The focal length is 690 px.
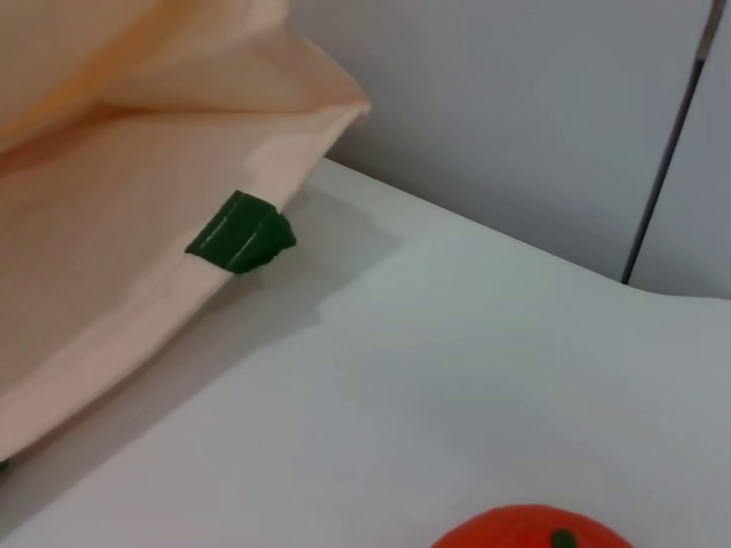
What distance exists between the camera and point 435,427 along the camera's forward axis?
0.287 m

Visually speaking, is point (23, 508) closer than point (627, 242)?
Yes

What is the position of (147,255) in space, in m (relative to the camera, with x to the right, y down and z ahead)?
(-0.115, -0.010, 0.355)

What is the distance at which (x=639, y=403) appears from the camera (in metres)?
0.299

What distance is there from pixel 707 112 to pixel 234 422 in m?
0.249

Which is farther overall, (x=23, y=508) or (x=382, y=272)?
(x=382, y=272)

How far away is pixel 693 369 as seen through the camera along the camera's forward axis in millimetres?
315

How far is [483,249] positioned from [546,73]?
9.6cm

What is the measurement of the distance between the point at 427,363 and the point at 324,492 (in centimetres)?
7.7

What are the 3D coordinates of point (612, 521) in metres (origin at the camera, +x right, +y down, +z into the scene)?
(0.088, 0.091, 0.258)

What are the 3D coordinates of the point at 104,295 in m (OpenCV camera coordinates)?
(-0.129, 0.009, 0.336)

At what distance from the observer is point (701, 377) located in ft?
1.021

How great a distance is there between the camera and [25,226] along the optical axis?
14.64 inches

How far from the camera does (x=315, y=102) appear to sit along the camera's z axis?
1.273ft

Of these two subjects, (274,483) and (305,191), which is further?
(305,191)

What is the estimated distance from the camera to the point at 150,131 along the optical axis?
0.424 m

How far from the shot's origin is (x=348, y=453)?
277mm

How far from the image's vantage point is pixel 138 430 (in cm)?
28.4

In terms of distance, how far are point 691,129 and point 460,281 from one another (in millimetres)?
128

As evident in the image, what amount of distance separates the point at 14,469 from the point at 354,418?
0.133 metres

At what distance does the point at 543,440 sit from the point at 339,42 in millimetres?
270
